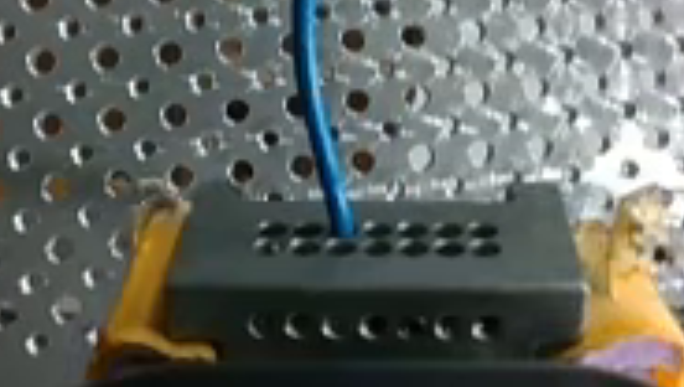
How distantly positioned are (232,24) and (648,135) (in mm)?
144

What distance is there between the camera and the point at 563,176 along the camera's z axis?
1.229ft

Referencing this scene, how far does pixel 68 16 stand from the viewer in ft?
1.175

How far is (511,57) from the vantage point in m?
0.368

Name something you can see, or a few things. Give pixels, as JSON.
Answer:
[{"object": "blue cable", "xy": [306, 5]}, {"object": "dark grey connector", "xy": [369, 243]}]

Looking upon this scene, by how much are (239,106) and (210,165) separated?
22 millimetres

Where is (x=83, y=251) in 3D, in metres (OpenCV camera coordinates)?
(-0.084, 0.019, 0.365)

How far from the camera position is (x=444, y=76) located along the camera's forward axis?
368 millimetres

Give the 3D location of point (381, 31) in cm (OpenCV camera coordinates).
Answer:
(1.3, -5.3, 36.5)

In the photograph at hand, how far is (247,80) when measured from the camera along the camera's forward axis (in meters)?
0.363

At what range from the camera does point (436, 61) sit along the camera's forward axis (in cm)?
36.7

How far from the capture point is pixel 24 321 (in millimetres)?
366

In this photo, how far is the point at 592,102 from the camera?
1.217 feet

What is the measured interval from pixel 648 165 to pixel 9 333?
219mm

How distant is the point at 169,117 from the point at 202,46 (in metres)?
0.026
